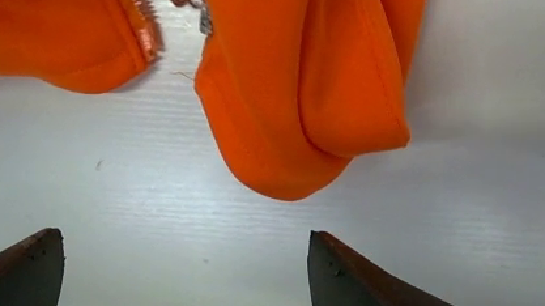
Exercise: find the lateral displacement from the fingertips to the orange jacket seen at (330,25).
[A] left: 4.4 cm [B] right: 4.4 cm
[B] right: 4.4 cm
How much farther forward along the approach axis is the orange jacket seen at (330,25) than the fingertips?
[A] 12.0 cm [B] 5.5 cm
[B] 5.5 cm
